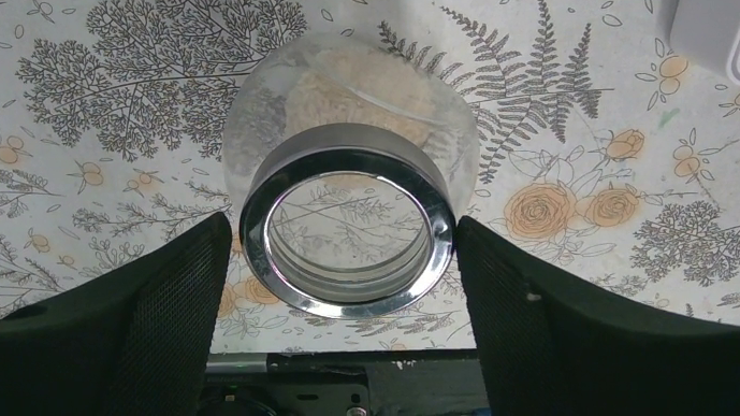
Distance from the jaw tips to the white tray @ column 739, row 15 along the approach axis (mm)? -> around 71 millimetres
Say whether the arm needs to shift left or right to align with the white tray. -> right
